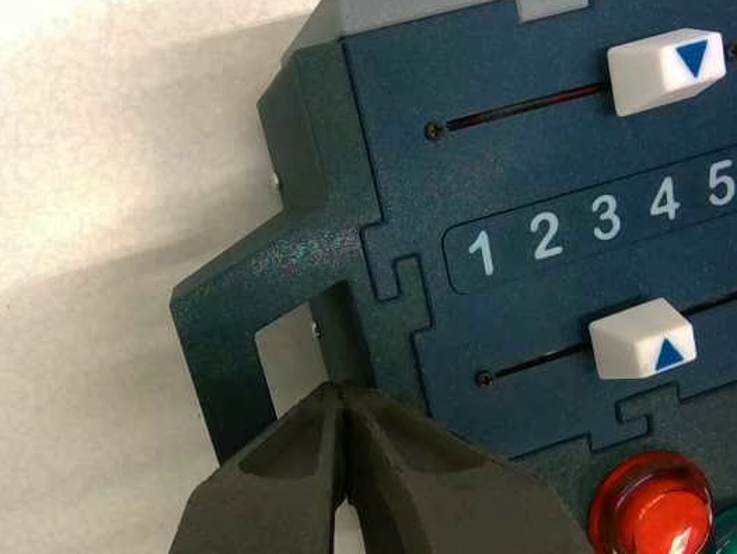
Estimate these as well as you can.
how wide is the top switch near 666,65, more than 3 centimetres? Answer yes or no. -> No.
